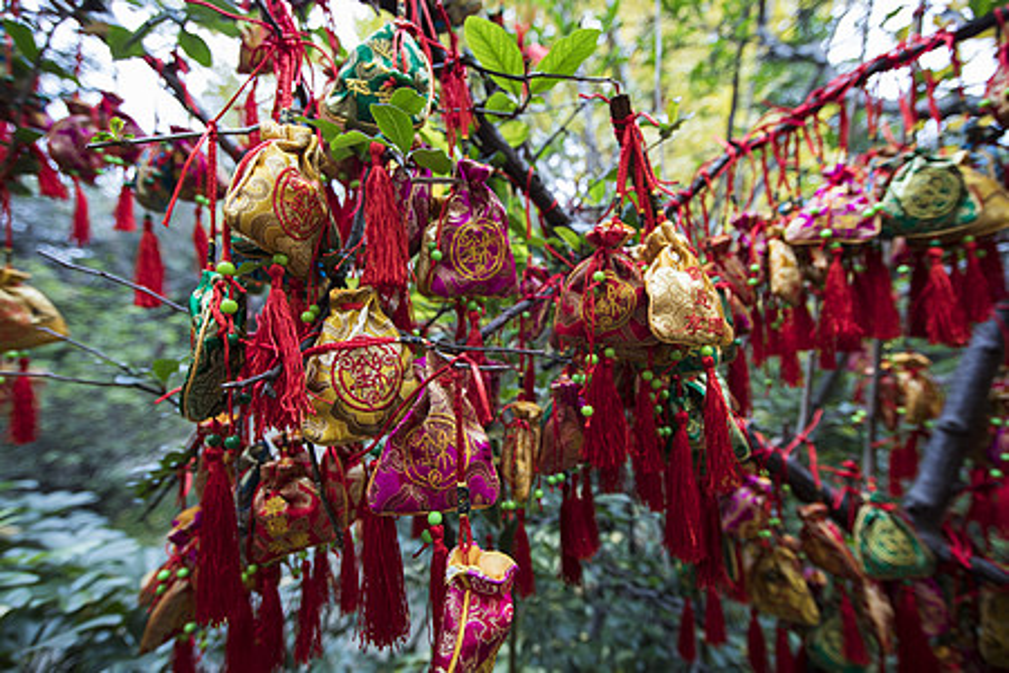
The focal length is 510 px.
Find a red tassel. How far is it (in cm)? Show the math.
Position in the image: (218, 548)
Endpoints: (216, 624), (218, 449)
Size in the image = sqrt((218 - 216)**2 + (624 - 449)**2) = 175 px
Physical size ~ 12.5 cm
Depth = focal length * physical size / size in the image = 510 * 12.5 / 175 = 36.4 cm
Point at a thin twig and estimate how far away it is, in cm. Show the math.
Position in the image: (167, 137)
Endpoints: (88, 146), (258, 126)
Size in the image = sqrt((258 - 88)**2 + (146 - 126)**2) = 171 px
Physical size ~ 10.4 cm
Depth = focal length * physical size / size in the image = 510 * 10.4 / 171 = 31.0 cm
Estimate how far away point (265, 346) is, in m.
0.330
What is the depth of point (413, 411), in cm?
35.3
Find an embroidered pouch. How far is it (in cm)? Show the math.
Position in the image: (433, 456)
Endpoints: (411, 514), (467, 378)
Size in the image = sqrt((467 - 411)**2 + (514 - 378)**2) = 147 px
Physical size ~ 10.0 cm
Depth = focal length * physical size / size in the image = 510 * 10.0 / 147 = 34.7 cm
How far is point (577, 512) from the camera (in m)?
0.537
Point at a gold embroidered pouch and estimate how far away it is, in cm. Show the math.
Position in the image: (355, 371)
Endpoints: (344, 443), (368, 288)
Size in the image = sqrt((368 - 344)**2 + (443 - 288)**2) = 157 px
Physical size ~ 10.0 cm
Depth = focal length * physical size / size in the image = 510 * 10.0 / 157 = 32.5 cm
